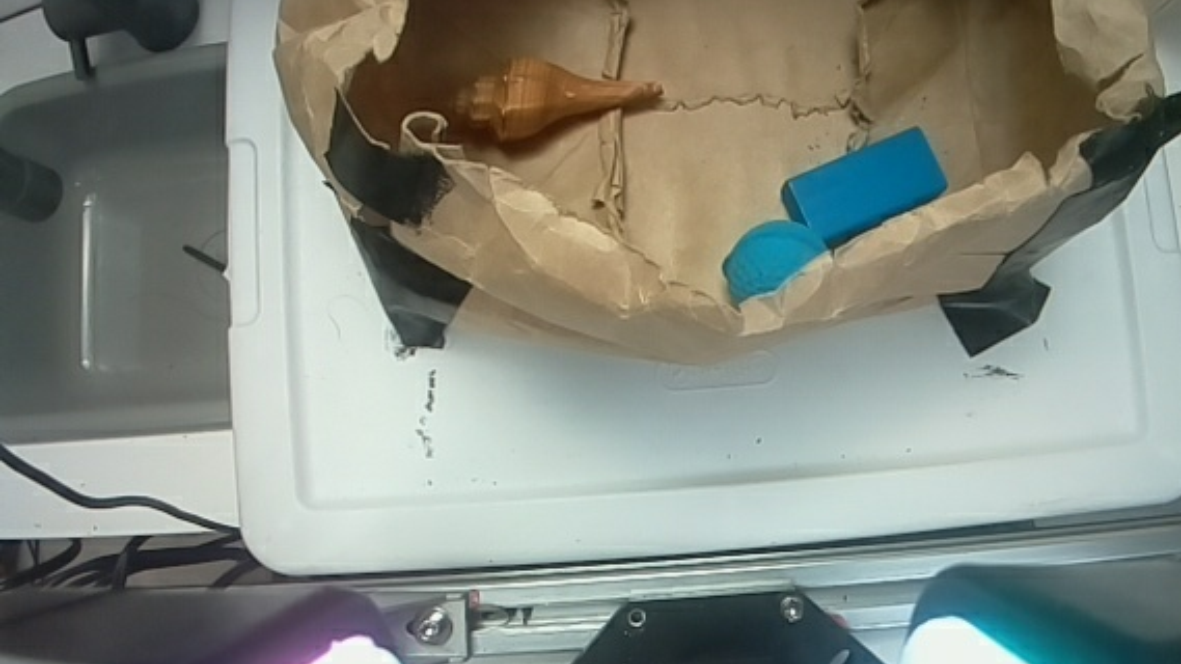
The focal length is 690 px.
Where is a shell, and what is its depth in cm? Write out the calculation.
Position in the image: (542, 96)
Endpoints: (541, 60), (561, 123)
Apparent span = √((561 - 541)² + (123 - 60)²) = 66 px
Physical span ≈ 2.5 cm
Depth = focal length × physical span / apparent span = 690 × 2.5 / 66 = 26.1 cm
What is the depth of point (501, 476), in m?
0.282
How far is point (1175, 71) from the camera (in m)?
0.287
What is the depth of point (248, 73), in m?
0.298
